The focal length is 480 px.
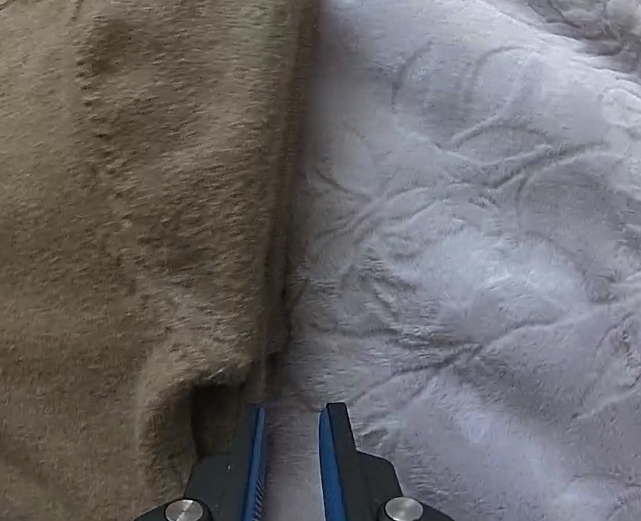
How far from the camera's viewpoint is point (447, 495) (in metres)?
0.136

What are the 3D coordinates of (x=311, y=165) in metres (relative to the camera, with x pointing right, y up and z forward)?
(-0.003, 0.033, 0.162)

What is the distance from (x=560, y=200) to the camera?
13.6 centimetres

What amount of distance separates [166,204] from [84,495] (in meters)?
0.112

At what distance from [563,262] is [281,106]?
0.098 meters

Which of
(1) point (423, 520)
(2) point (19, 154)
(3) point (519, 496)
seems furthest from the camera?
(2) point (19, 154)

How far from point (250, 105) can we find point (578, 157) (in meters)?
0.103

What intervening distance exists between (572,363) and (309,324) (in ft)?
0.283

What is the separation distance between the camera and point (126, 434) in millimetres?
147

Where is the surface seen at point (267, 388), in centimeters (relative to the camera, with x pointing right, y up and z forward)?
(-1.8, -4.4, 16.0)

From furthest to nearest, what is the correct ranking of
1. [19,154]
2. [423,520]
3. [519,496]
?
[19,154] > [519,496] > [423,520]

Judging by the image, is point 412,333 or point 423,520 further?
point 412,333

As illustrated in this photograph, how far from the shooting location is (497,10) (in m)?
0.145

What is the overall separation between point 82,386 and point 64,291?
0.034 m

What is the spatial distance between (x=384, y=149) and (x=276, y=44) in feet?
0.160

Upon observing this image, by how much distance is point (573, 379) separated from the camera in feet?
0.425

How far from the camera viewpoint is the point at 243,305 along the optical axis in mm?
140

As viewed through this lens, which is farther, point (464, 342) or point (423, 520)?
point (464, 342)

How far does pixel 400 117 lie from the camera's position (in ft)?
0.504

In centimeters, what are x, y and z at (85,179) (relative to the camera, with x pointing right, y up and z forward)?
(-8.0, 2.9, 15.0)

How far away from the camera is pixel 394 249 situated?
151 mm

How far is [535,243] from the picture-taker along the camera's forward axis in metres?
0.138

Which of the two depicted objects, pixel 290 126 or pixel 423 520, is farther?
pixel 290 126
